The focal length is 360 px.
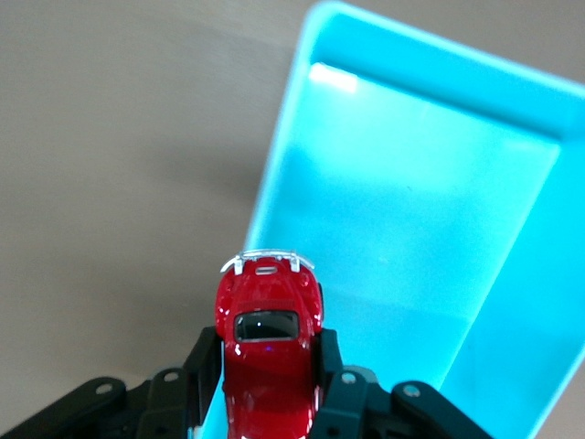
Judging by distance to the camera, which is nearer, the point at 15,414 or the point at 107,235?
the point at 107,235

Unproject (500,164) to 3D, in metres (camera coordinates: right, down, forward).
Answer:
(0.166, -0.046, 0.283)

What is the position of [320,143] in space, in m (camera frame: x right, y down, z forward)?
(0.020, -0.061, 0.279)

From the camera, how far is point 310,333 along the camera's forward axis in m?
0.129

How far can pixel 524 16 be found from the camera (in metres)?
0.261

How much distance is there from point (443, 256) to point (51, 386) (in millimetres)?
400

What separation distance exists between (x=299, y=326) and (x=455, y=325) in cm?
25.2

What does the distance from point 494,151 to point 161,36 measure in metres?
0.273

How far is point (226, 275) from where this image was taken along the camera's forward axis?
14.8cm

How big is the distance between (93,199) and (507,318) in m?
0.363

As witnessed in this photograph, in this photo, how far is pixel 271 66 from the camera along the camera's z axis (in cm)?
27.0

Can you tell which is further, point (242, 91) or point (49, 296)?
point (49, 296)

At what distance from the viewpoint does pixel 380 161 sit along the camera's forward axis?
28.2 centimetres

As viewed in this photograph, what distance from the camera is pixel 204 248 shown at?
31.1 cm

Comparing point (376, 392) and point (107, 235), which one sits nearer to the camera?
point (376, 392)

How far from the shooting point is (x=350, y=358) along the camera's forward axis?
0.331m

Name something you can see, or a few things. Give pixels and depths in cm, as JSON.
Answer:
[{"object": "red beetle toy", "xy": [269, 348], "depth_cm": 12.2}]

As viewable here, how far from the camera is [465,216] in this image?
0.968 ft
